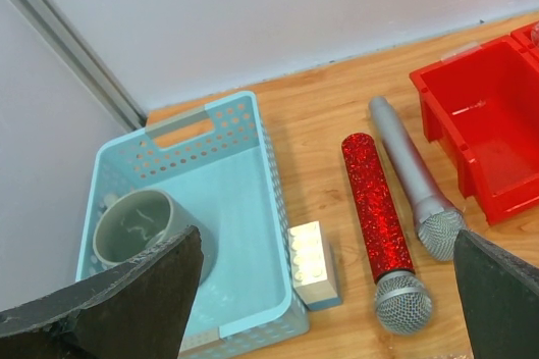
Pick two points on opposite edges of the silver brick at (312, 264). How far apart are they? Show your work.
True size ≈ 8.3 cm
Edges: (305, 224), (321, 309)
Size in pixels = sqrt((321 - 305)^2 + (309 - 224)^2) = 86 px
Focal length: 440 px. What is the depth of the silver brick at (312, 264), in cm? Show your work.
Distance from the camera = focal length * true size / size in pixels = 440 * 8.3 / 86 = 42.5 cm
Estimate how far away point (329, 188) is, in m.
0.52
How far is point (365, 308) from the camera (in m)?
0.42
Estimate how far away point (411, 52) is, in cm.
63.0
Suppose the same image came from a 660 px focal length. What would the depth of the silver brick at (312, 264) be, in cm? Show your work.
Distance from the camera = focal length * true size / size in pixels = 660 * 8.3 / 86 = 63.7 cm
